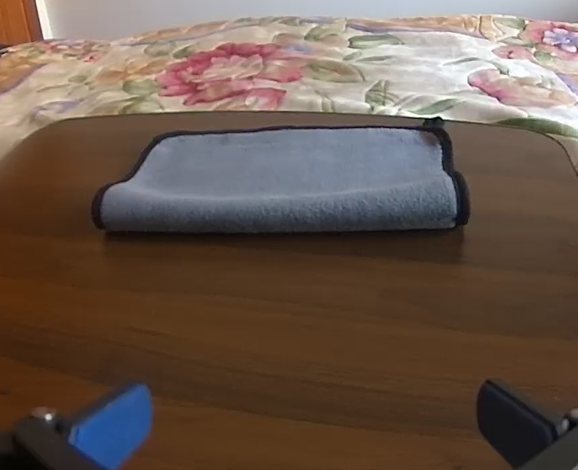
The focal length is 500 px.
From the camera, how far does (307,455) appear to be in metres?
0.22

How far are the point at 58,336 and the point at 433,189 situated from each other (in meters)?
0.28

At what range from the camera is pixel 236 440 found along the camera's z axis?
0.23 meters

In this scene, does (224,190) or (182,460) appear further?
(224,190)

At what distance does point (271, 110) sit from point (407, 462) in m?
0.43

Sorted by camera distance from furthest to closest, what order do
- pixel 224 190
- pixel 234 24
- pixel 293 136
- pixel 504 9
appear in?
pixel 504 9
pixel 234 24
pixel 293 136
pixel 224 190

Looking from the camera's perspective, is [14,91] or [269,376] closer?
[269,376]

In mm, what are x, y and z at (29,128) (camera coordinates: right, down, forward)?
(-386, -162, 656)

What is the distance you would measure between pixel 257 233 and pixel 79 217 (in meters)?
0.17

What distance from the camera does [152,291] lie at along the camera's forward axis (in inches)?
12.83

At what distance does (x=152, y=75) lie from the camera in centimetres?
79.9

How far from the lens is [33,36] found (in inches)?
68.53

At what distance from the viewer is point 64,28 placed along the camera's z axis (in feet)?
5.95

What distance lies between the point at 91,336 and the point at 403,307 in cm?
19.8

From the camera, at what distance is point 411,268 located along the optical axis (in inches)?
12.80

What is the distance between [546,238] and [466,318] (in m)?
0.11

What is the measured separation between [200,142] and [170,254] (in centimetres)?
16.7

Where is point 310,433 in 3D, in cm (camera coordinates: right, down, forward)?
(1.0, 9.8, 23.2)

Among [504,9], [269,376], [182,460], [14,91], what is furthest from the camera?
[504,9]

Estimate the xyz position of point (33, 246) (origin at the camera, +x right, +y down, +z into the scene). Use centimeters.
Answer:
(-21.9, 0.6, 38.5)

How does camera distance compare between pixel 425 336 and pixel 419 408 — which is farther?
pixel 425 336

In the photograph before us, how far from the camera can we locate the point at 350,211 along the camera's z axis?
1.150ft

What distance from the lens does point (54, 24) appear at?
71.27 inches
